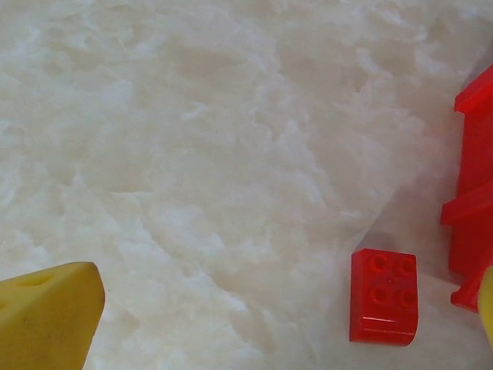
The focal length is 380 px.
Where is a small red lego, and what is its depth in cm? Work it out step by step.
Position in the image: (383, 286)
Opposite edges: (383, 342), (385, 251)
Apparent size = √((385 − 383)² + (342 − 251)²) = 91 px
True size ≈ 4.7 cm
Distance from the camera = focal length × true size ÷ apparent size = 380 × 4.7 ÷ 91 = 19.6 cm
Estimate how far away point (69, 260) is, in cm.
19.5
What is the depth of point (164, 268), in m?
0.20
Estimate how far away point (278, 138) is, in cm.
24.9
